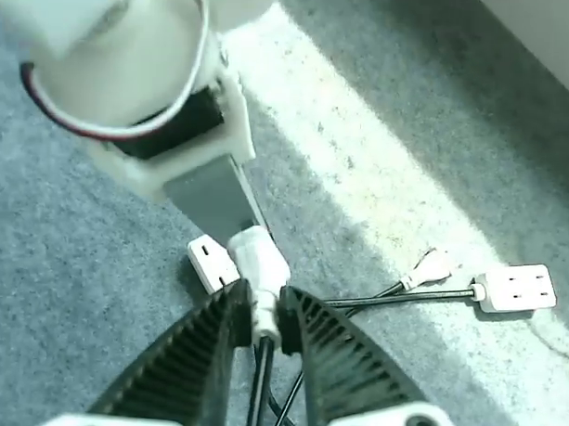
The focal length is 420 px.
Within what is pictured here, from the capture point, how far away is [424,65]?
13.98 inches

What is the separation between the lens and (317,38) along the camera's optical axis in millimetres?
341

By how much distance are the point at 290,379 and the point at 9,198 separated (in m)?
0.201

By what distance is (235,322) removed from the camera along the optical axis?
11.2 cm

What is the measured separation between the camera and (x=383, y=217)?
0.998ft

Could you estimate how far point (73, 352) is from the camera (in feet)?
0.783

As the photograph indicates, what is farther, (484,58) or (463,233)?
(484,58)

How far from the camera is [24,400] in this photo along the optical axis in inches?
8.92

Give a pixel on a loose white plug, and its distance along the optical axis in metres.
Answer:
(433, 264), 0.297 metres

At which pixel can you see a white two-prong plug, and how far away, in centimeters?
(255, 257), 14.1 centimeters

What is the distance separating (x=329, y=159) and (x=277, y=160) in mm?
40

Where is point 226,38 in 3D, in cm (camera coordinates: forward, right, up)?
(32.3, -4.5, 13.4)

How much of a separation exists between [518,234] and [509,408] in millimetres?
127

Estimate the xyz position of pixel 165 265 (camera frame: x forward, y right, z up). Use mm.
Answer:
(264, -74, -33)

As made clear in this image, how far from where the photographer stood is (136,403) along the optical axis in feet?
0.260

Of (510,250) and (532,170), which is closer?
(510,250)

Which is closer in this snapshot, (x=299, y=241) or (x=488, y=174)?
(x=299, y=241)

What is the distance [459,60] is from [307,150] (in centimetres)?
17.2

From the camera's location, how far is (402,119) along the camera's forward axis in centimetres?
33.4
